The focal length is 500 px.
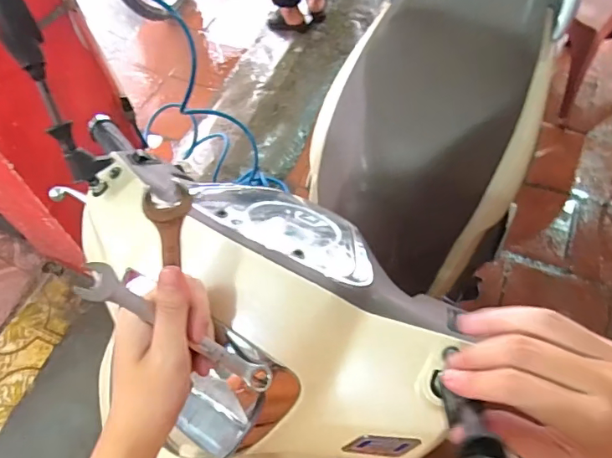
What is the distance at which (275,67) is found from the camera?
2.08 m

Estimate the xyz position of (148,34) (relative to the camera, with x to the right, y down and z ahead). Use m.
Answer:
(-0.738, -0.910, 2.300)

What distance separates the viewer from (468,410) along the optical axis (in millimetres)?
283

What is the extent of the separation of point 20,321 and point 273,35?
1.56m

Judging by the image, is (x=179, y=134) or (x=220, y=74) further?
(x=220, y=74)

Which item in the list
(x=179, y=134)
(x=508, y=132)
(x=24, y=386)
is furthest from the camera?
(x=179, y=134)

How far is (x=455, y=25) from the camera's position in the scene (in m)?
0.95

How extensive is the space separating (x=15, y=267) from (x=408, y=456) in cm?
157.7

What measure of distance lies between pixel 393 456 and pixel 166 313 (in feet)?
0.69

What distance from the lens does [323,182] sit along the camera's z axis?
3.171ft

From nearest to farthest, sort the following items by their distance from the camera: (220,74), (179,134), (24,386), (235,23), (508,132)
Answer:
(508,132)
(24,386)
(179,134)
(220,74)
(235,23)

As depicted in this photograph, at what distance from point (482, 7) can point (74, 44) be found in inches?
35.57

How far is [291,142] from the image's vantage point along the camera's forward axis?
6.155ft

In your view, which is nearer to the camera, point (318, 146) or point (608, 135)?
point (318, 146)

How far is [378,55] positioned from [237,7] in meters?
1.83

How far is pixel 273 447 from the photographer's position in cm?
40.2

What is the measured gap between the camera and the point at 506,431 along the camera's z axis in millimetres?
283

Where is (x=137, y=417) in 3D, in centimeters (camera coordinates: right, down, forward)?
(-10.6, 11.9, 31.1)

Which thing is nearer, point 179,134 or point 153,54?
point 179,134

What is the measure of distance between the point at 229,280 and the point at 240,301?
0.02 metres

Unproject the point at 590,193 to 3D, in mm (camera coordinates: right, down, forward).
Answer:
(992, -123, 1752)

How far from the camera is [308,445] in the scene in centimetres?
39.8

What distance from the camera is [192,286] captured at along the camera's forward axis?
1.100ft
